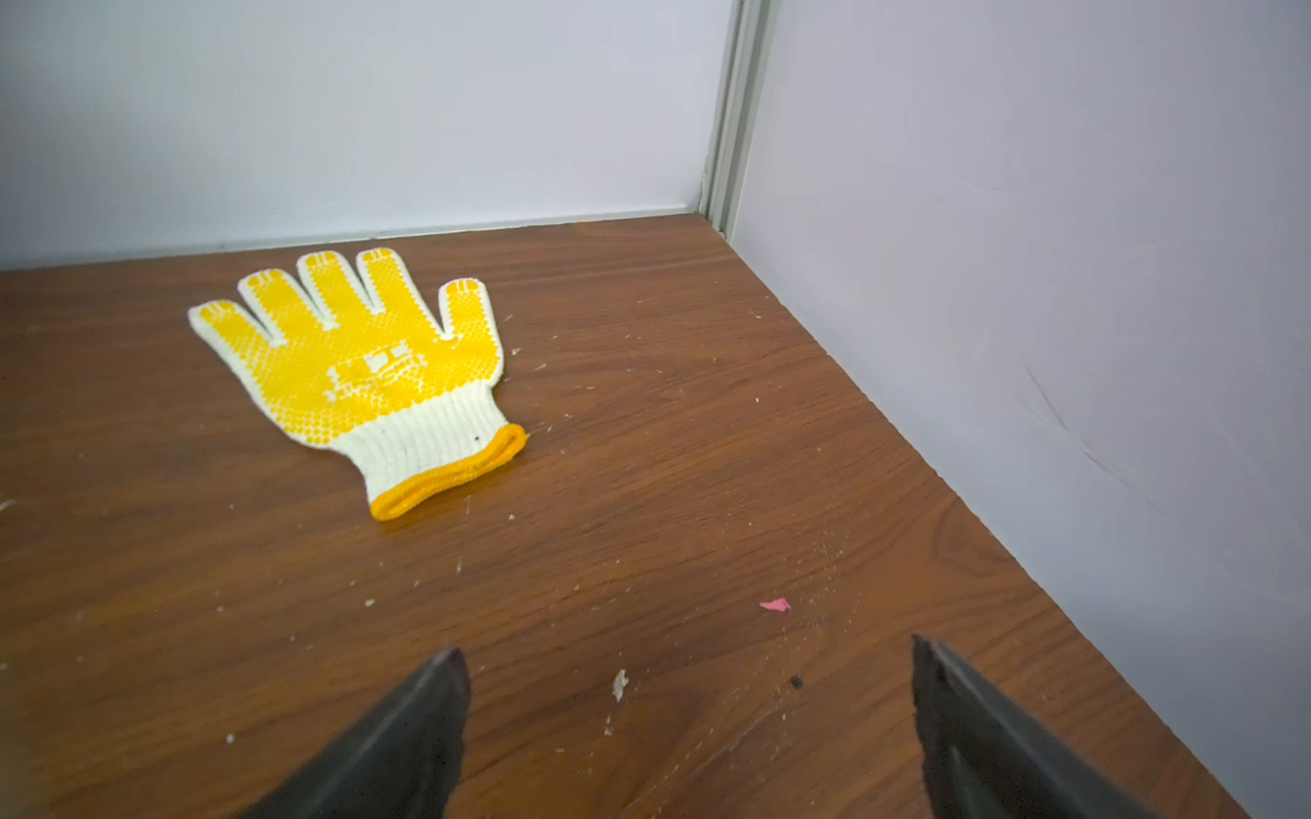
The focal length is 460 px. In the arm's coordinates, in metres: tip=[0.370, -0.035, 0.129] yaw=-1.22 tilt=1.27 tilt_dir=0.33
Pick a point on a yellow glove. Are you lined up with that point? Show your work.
Yellow glove: pixel (368, 361)
Where the gripper would land, going straight down: (655, 783)
Error right in the image ≈ -0.184 m
Error up in the image ≈ 0.183 m
Image right, in the arm's axes = (cos(yaw), sin(yaw)) = (cos(-1.22), sin(-1.22)) = (0.344, -0.939)
Image up, in the arm's axes = (-sin(yaw), cos(yaw)) = (0.939, 0.344)
Move = error right · image right + error up · image up = -0.184 · (0.344, -0.939) + 0.183 · (0.939, 0.344) = (0.109, 0.236) m
New position = tip + move = (0.370, -0.035) + (0.109, 0.236) = (0.479, 0.201) m
Length of the move = √(0.109² + 0.236²) = 0.260 m
Lined up (within 0.02 m)? 0.260 ≥ 0.02, so no
